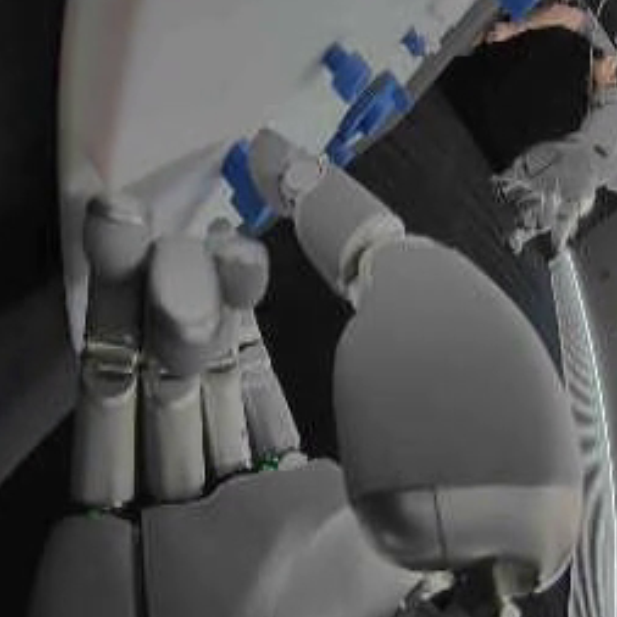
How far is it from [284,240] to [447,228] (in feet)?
3.131

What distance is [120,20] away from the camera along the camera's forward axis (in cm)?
3.2

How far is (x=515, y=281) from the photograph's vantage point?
179.9cm

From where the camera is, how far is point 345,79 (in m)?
0.095

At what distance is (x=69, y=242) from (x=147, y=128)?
4.4 cm

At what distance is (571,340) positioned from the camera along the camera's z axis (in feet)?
6.656

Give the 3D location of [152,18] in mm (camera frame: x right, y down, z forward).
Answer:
(-21, -30, 34)

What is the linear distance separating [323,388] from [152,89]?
26.64 inches

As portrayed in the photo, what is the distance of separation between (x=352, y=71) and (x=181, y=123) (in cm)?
6.0

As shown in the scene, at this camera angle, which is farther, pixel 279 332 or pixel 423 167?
pixel 423 167

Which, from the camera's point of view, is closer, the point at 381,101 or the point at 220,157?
the point at 220,157

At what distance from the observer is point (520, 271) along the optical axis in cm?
193.7

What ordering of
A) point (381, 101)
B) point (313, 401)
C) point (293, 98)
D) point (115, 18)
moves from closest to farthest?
point (115, 18)
point (293, 98)
point (381, 101)
point (313, 401)

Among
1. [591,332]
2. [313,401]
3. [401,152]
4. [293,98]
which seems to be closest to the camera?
[293,98]

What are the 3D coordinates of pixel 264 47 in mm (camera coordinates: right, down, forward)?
(-10, -47, 64)

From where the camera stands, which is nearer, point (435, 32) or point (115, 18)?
point (115, 18)

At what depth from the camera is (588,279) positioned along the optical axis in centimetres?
224.5

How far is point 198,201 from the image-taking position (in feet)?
0.471

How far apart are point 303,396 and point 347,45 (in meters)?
0.603

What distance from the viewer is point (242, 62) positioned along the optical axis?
0.062 metres

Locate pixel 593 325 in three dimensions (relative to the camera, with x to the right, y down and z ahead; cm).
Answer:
(217.1, 15.0, 195.3)

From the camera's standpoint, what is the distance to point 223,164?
13.3 cm
